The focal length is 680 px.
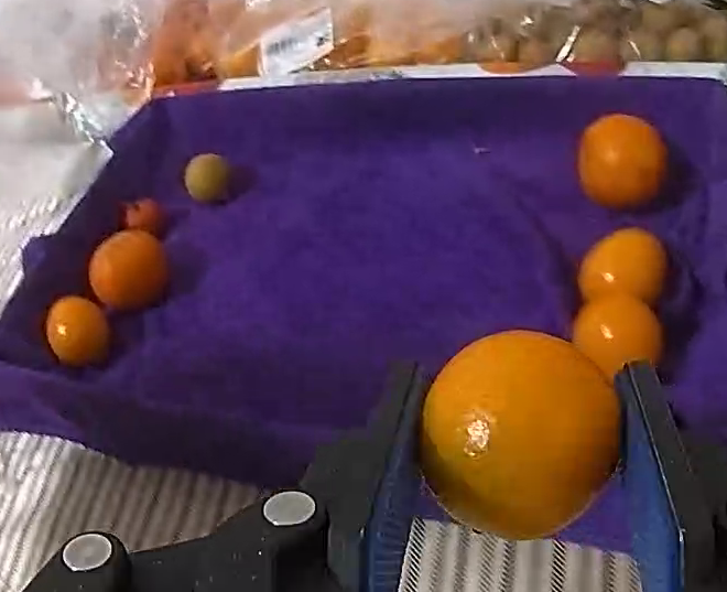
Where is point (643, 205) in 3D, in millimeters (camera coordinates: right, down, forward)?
(123, -39, 279)

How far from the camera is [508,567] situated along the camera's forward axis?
20.6cm

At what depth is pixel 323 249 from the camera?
322 millimetres

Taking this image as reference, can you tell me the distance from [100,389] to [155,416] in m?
0.031

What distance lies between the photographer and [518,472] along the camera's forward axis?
98mm

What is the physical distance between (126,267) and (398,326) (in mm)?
135

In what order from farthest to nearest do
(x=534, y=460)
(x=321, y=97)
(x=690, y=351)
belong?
(x=321, y=97) > (x=690, y=351) > (x=534, y=460)

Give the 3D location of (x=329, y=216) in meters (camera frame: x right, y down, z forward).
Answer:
(-0.017, -0.039, 0.336)

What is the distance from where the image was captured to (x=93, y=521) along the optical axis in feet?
0.853

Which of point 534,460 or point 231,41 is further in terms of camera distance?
point 231,41

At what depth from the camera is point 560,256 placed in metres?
0.276

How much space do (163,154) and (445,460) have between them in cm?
33.1

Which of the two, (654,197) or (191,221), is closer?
(654,197)

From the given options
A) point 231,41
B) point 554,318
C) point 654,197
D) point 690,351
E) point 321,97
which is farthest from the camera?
point 231,41

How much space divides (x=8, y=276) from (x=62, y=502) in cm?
18.0

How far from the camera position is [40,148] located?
486 mm

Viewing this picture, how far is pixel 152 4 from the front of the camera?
1.430 ft

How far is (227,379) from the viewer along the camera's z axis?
11.20 inches

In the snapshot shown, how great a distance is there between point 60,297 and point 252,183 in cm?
12.3

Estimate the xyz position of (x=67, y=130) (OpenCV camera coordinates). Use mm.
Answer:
(-223, -111, 458)

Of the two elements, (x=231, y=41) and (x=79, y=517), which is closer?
(x=79, y=517)

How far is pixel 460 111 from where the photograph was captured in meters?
0.337

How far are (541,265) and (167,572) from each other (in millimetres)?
224
